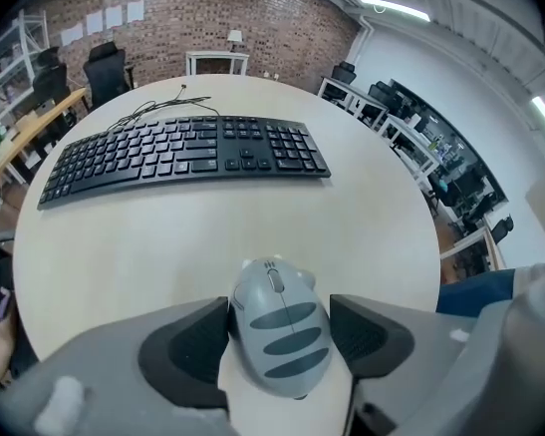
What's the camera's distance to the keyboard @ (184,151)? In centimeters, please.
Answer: 15.7cm.
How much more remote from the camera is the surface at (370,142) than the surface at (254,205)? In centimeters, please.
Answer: 22.7cm.
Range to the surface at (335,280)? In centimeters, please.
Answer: 13.7cm.
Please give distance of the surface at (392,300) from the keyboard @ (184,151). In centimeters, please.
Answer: 30.5cm.
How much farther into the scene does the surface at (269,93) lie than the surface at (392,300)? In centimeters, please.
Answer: 27.5cm.
